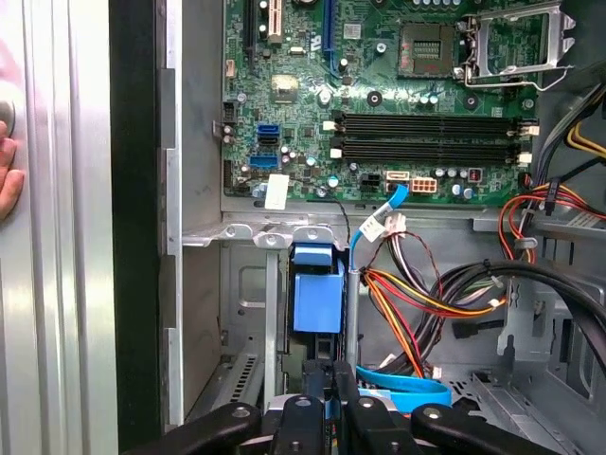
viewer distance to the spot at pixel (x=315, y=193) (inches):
11.9
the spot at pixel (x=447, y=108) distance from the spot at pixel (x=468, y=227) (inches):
3.8
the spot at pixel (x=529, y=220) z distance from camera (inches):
11.0
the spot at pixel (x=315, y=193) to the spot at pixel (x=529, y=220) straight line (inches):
6.4
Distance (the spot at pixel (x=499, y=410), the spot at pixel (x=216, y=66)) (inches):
12.8
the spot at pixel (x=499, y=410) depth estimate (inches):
10.5
